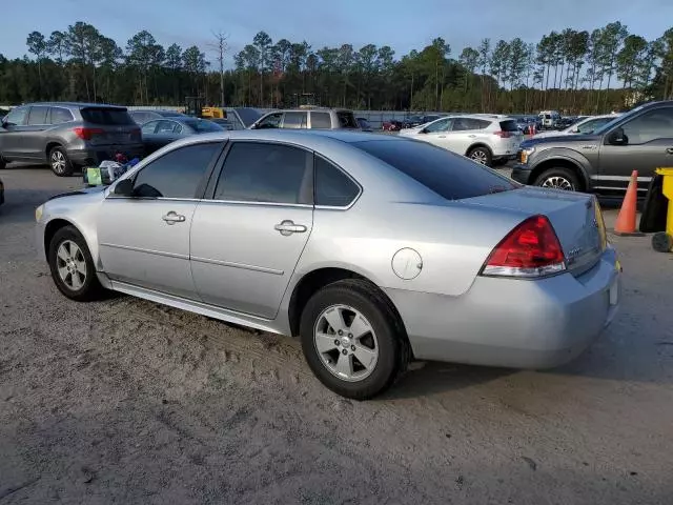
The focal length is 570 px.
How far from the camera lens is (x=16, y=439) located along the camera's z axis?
9.57 feet

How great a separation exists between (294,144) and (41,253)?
2.95 metres

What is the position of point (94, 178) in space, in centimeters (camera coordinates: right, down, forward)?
(-411, -126, 963)

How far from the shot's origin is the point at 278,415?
3186mm

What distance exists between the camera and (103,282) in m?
4.71

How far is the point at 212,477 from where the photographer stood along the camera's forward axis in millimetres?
2633

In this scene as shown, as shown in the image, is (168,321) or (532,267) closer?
(532,267)

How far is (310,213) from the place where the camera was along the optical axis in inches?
134

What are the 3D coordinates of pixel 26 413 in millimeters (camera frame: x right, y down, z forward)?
(-1722, 897, 3160)

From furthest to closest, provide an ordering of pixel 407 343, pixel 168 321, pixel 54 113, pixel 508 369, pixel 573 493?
pixel 54 113 → pixel 168 321 → pixel 508 369 → pixel 407 343 → pixel 573 493

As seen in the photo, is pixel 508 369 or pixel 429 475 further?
pixel 508 369

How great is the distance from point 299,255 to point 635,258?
511 cm

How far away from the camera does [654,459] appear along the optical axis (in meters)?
2.78

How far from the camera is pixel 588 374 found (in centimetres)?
371

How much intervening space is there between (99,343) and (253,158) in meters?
1.78

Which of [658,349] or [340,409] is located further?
[658,349]

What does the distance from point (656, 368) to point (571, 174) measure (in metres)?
6.62

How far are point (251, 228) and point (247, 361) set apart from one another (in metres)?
0.94

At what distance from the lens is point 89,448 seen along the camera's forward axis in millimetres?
2842

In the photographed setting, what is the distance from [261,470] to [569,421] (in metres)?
1.70

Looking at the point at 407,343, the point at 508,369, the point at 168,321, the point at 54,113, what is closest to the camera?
the point at 407,343

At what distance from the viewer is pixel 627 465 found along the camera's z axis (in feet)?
8.95

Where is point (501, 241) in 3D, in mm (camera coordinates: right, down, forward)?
(823, -55, 2842)
